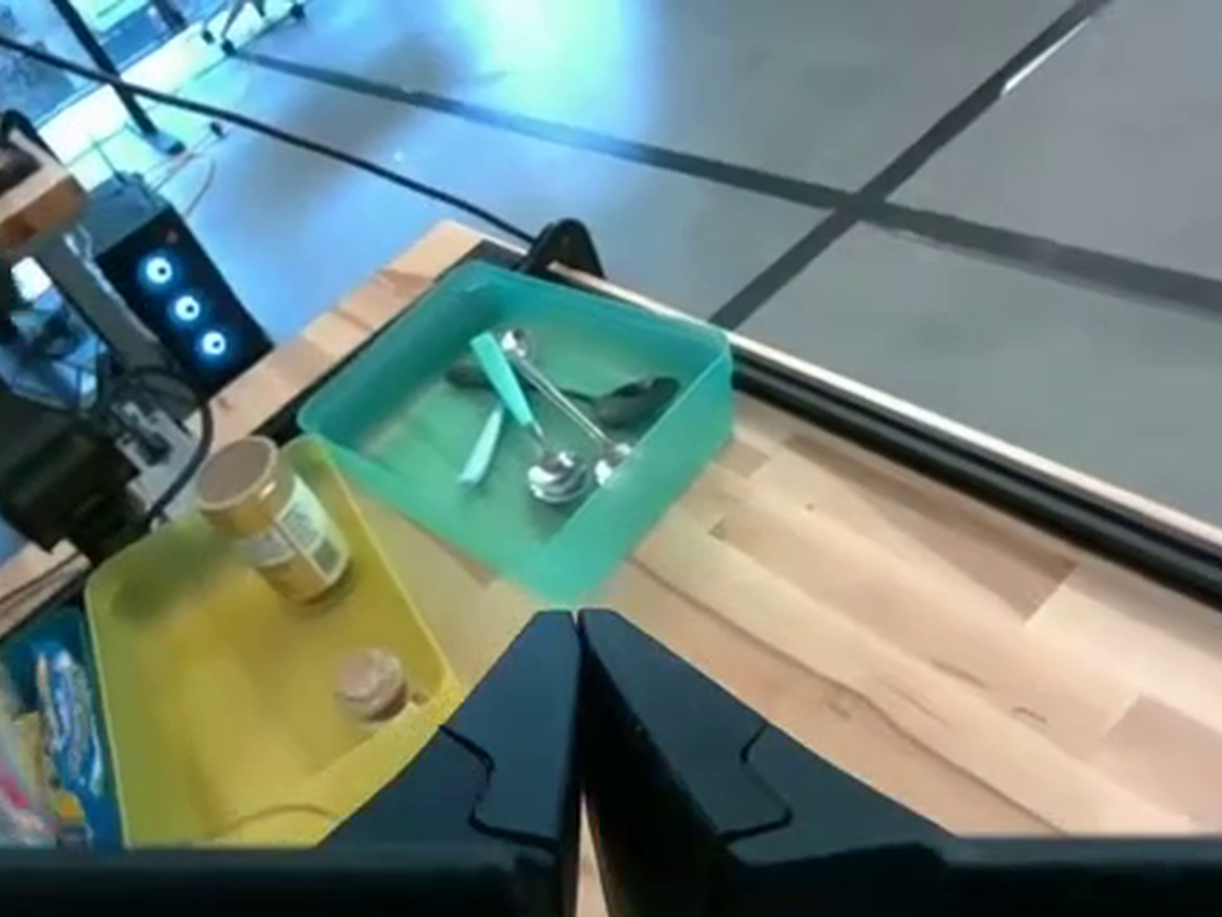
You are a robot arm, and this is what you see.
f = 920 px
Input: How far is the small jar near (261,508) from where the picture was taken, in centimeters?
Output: About 54.1 cm.
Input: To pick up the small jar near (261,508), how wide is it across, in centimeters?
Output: About 5.6 cm.
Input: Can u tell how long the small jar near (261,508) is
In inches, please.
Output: About 4.4 in.
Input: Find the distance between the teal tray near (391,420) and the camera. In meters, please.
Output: About 0.710 m.
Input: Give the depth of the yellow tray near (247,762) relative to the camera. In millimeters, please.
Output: About 549 mm.
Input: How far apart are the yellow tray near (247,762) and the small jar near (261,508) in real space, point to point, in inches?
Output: About 6.0 in.
